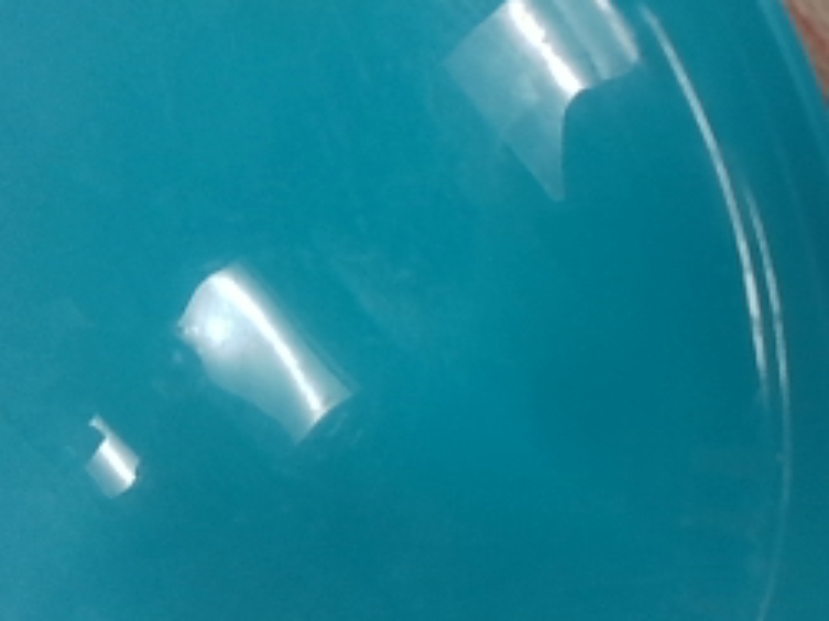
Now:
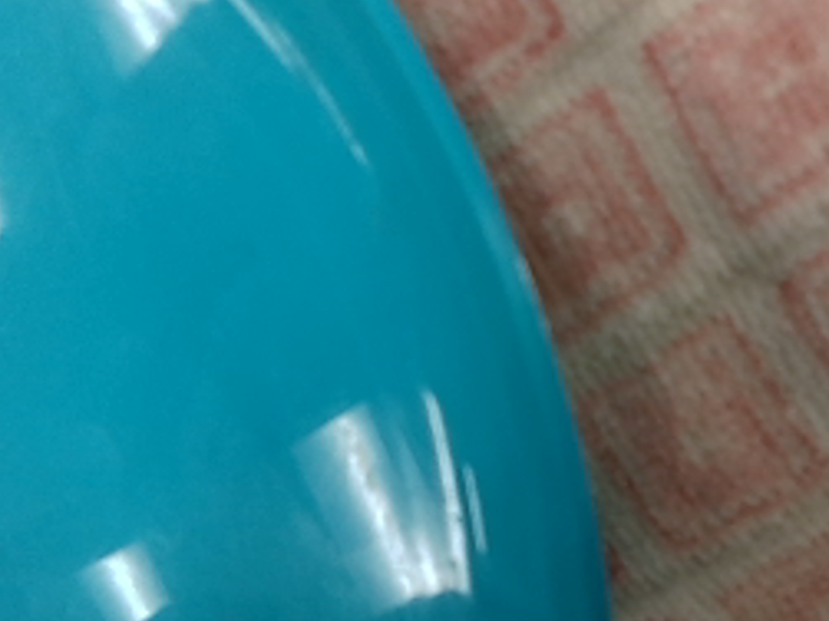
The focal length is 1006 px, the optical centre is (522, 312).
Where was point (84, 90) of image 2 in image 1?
out of view
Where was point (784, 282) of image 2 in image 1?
out of view
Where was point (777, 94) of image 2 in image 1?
out of view
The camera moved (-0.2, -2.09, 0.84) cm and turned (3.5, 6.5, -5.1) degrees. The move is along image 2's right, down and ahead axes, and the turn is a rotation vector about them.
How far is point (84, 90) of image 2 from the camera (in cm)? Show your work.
Same point in image 1: out of view, so can't triangulate
Estimated depth ≈ 9.7 cm
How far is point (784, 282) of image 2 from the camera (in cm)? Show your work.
Same point in image 1: out of view, so can't triangulate
Estimated depth ≈ 8.6 cm
